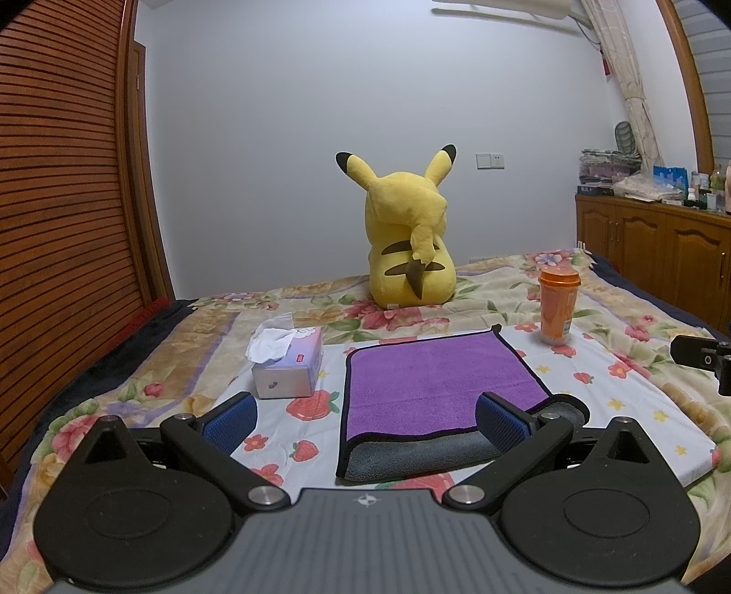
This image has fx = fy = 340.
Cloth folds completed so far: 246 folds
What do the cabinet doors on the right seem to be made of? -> Brown wood
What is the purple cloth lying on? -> The purple cloth is lying on a white cloth printed with strawberries and stars.
From this vantage point, how far off is the spot at pixel x=294, y=393 (m)? Round it. -> 0.5
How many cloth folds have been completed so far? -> So far, 246 folds have been completed.
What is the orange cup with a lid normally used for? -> Holding a drink
What's the as-the-crow-flies distance from the spot at pixel x=203, y=237 to the purple towel at x=434, y=384 (m)? Round it. -> 1.8
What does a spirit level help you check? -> A spirit level helps you check whether a surface is level or upright.
